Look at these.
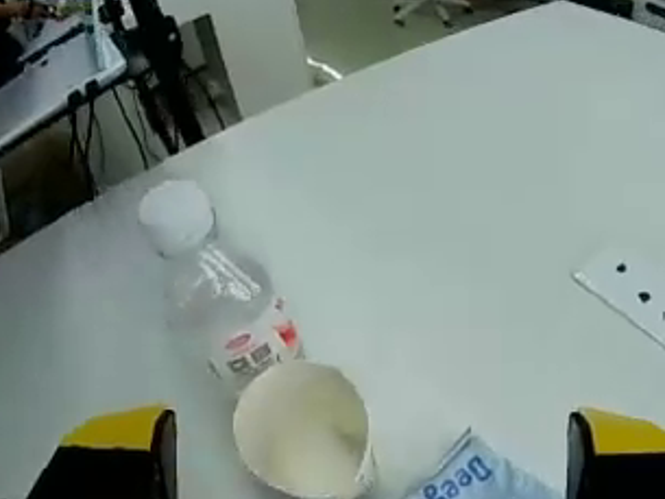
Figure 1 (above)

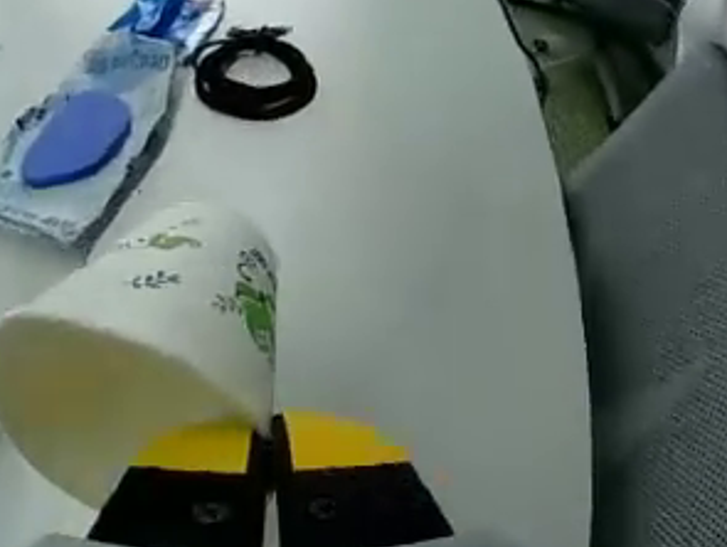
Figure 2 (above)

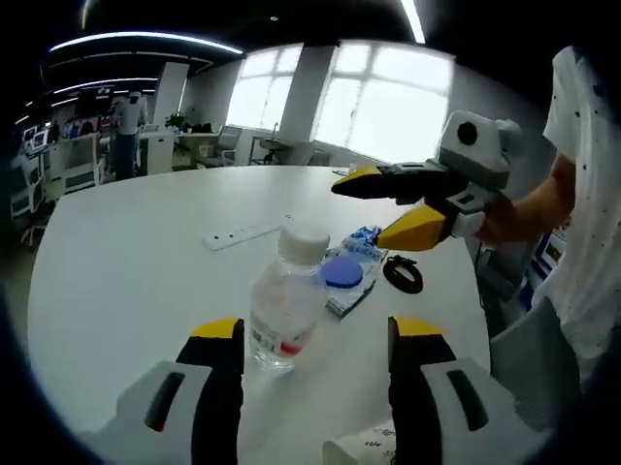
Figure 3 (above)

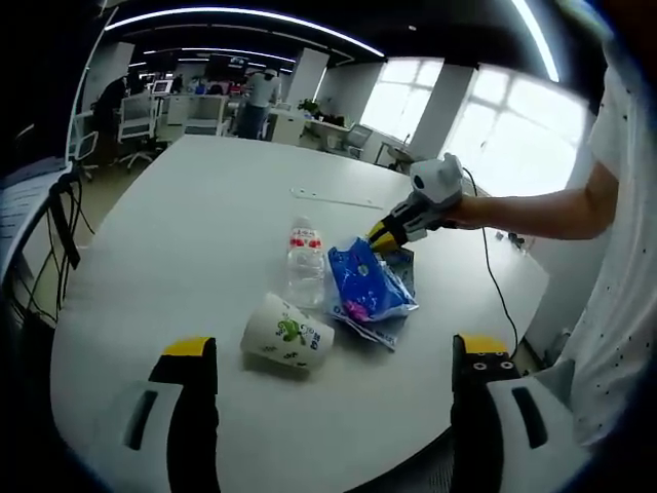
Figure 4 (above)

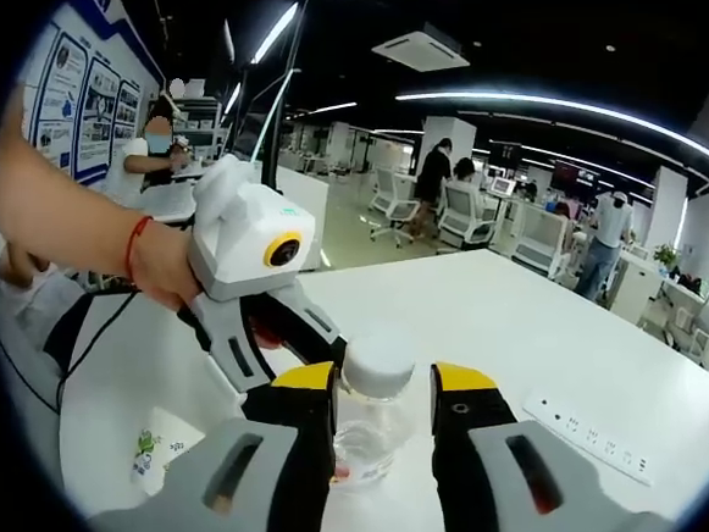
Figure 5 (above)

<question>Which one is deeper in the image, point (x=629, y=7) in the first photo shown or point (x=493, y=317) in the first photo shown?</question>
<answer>point (x=629, y=7) in the first photo shown</answer>
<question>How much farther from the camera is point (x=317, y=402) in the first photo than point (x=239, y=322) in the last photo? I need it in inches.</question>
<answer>3.5 in</answer>
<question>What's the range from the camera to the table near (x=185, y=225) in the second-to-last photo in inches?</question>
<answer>around 12.7 in</answer>
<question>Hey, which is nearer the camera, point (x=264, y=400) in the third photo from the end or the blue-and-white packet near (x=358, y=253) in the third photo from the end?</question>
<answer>point (x=264, y=400) in the third photo from the end</answer>
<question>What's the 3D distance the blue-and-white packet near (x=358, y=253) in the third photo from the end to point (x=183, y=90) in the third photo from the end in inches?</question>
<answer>around 250.5 in</answer>
